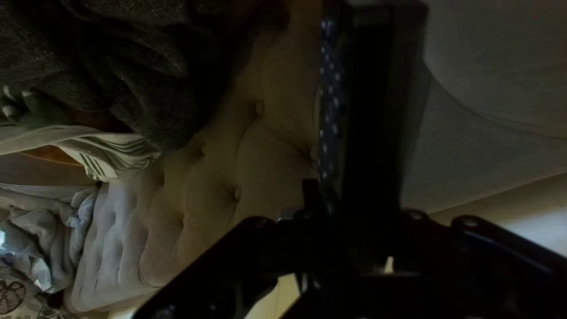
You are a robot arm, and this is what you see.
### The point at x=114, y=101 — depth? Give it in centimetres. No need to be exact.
43 centimetres

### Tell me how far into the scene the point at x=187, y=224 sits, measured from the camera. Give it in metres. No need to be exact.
0.55 metres

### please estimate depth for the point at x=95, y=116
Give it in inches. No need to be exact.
18 inches

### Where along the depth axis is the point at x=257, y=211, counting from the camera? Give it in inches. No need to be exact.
17 inches

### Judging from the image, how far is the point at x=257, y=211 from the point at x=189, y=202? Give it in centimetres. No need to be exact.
17 centimetres

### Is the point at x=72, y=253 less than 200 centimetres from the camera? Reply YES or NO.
YES

